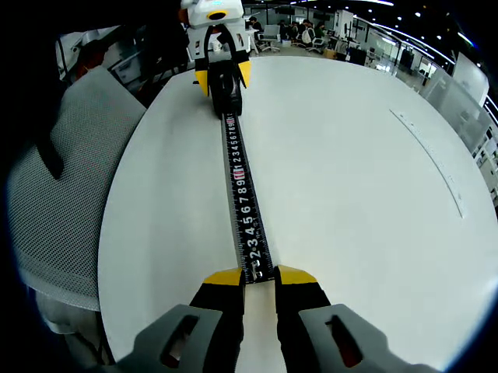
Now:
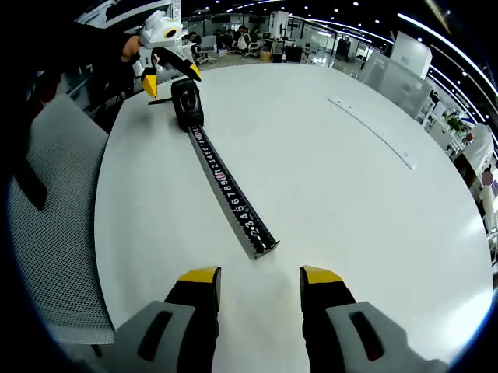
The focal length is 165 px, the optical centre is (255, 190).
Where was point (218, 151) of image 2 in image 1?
[246, 144]
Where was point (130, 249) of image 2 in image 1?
[131, 230]
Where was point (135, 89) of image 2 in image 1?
[188, 66]
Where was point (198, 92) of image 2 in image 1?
[237, 76]
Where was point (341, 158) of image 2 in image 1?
[392, 184]
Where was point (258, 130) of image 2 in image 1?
[302, 129]
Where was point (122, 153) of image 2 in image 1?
[154, 130]
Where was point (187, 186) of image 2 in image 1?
[203, 181]
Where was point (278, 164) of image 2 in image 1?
[315, 176]
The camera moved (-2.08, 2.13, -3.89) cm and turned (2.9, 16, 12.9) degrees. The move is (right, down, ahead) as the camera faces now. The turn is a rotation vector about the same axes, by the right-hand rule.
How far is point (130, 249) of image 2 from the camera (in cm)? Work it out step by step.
In image 1: (131, 230)
Lens distortion: too large to triangulate
Estimated depth ≈ 14.3 cm
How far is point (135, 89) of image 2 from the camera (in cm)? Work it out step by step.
In image 1: (188, 66)
Lens distortion: too large to triangulate
Estimated depth ≈ 68.4 cm
